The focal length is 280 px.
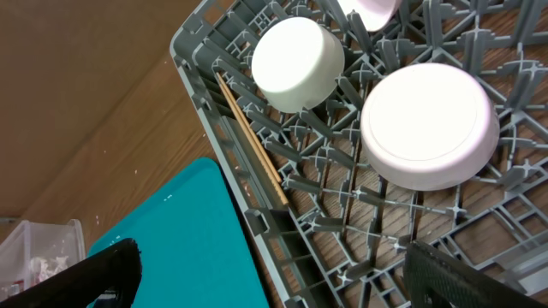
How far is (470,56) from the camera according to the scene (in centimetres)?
25.5

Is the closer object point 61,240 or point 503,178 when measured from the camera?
point 503,178

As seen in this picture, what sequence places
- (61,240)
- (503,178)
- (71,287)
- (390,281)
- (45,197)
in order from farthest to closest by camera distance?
(45,197)
(61,240)
(390,281)
(503,178)
(71,287)

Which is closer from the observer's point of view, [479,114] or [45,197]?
[479,114]

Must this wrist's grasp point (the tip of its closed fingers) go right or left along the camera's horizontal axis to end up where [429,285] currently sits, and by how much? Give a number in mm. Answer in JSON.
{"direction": "right", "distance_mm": 47}

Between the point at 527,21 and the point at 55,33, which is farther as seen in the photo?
the point at 55,33

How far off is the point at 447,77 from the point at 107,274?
0.26 meters

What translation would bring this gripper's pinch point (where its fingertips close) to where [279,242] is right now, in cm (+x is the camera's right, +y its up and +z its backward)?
(0.9, -6.2, -20.7)

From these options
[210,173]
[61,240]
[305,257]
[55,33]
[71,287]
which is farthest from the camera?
[61,240]

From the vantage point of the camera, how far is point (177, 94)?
0.58m

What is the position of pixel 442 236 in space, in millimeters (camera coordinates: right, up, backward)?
(170, -83, -273)

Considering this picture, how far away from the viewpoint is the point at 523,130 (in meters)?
0.26

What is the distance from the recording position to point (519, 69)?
0.859 feet

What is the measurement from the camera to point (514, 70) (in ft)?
0.87

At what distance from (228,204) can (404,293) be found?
0.871 feet

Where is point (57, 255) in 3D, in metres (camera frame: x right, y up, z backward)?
(-0.463, -0.222, -0.596)

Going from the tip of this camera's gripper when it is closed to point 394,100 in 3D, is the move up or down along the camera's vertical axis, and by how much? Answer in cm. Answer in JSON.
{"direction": "up", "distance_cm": 8.1}

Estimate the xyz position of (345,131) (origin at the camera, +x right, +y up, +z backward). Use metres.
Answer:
(0.090, 0.026, -0.336)

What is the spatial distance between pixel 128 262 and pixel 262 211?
23.0 cm

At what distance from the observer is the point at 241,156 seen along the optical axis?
1.205 feet

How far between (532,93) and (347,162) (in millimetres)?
171

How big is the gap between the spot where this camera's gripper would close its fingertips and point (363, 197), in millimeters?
196

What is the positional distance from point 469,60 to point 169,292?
0.52 metres

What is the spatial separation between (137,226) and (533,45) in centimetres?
64.3

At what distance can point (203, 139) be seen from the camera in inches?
20.03

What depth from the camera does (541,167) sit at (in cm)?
24.6

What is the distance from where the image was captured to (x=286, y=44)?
12.87 inches
